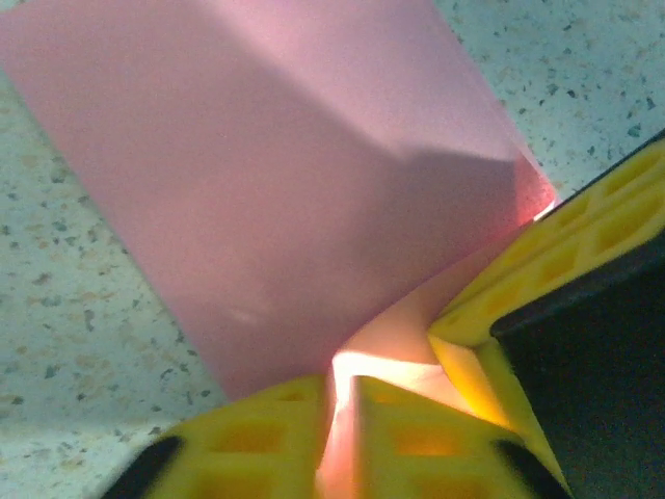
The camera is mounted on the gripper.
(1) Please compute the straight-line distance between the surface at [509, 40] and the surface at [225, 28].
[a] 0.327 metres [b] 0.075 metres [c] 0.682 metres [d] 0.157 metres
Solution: b
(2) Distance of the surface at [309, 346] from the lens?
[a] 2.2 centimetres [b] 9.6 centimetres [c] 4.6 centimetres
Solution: b
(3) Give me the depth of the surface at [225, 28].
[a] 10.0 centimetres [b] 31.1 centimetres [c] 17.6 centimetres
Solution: a
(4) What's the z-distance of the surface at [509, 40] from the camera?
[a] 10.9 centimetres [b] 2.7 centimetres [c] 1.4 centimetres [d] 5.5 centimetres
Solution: a
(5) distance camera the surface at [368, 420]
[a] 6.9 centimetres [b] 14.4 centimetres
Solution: a
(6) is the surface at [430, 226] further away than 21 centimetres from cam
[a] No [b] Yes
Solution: a
